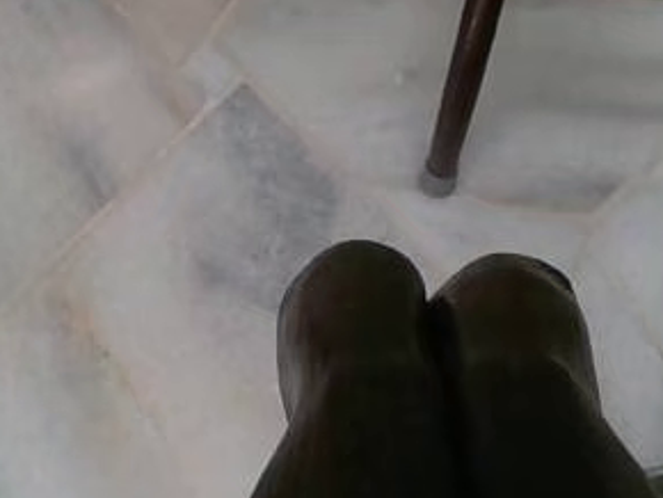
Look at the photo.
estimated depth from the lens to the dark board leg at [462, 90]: 54.1cm.
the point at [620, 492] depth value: 6.6cm.
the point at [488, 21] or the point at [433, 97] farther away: The point at [433, 97].
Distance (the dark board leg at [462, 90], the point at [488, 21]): 4.6cm.
